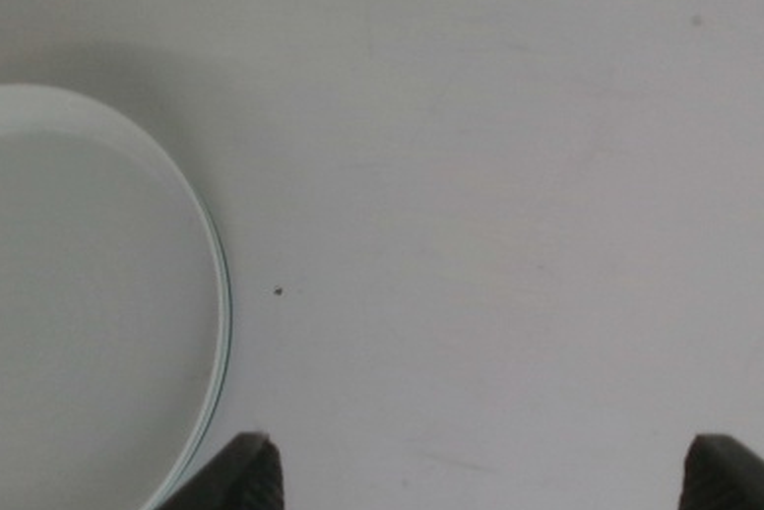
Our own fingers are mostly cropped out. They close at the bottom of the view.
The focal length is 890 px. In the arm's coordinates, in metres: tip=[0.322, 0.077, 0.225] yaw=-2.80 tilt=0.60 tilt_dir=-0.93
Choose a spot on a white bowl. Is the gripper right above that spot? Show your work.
White bowl: at (14, 276)
Spot straight below the gripper: (568, 471)
Offset right in the picture: about -0.227 m
Offset up in the picture: about 0.077 m
Picture right, in the arm's axes = (cos(yaw), sin(yaw)) = (cos(-2.80), sin(-2.80)) = (-0.942, -0.335)
Picture up, in the arm's axes = (-sin(yaw), cos(yaw)) = (0.335, -0.942)
Move = offset right * picture right + offset up * picture up = -0.227 * (-0.942, -0.335) + 0.077 * (0.335, -0.942) = (0.240, 0.004) m
Target = tip + move = (0.322, 0.077) + (0.240, 0.004) = (0.562, 0.081) m
Distance to move = sqrt(0.240^2 + 0.004^2) = 0.240 m
Lined up (within 0.02 m)? 0.240 >= 0.02, so no
